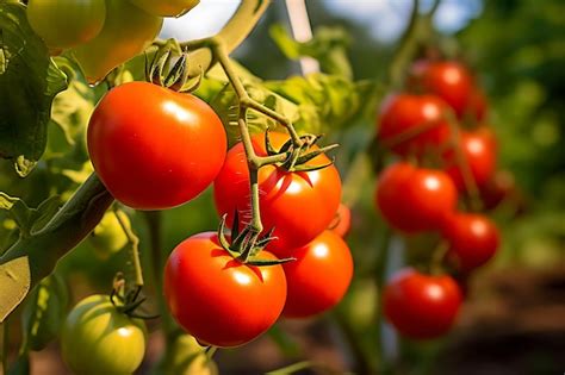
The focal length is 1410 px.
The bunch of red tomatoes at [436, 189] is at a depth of 113.9 cm.
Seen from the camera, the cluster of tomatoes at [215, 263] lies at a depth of 68.3 cm.
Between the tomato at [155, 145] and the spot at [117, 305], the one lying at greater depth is the spot at [117, 305].
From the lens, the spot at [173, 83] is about 67.1 cm away.
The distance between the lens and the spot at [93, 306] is 77.3 cm.
